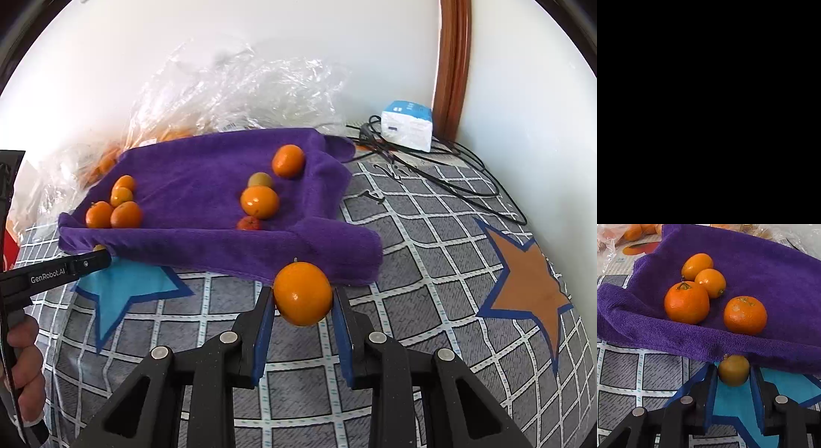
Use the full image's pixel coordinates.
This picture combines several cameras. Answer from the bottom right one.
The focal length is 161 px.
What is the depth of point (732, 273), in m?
0.213
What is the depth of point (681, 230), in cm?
20.4
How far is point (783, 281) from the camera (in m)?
0.233
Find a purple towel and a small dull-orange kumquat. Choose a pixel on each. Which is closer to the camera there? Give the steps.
Purple towel: pixel (761, 283), depth ≈ 21.2 cm
Small dull-orange kumquat: pixel (734, 374), depth ≈ 11.5 cm
Compare the depths: 11.5 < 21.2
Answer: small dull-orange kumquat
